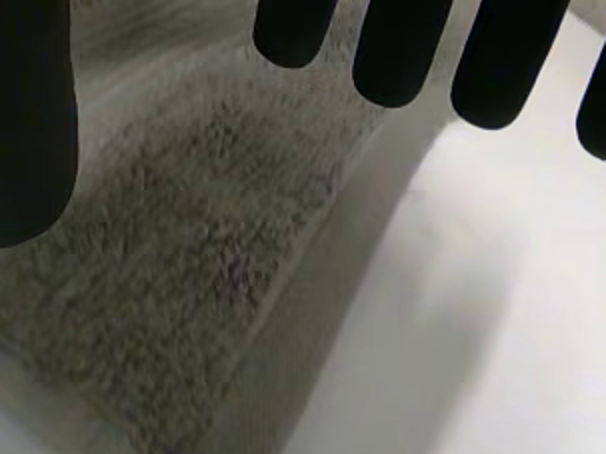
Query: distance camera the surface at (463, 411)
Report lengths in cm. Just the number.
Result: 18.4
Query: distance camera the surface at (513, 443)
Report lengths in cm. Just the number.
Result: 18.6
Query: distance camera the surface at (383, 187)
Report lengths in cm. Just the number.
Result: 22.6
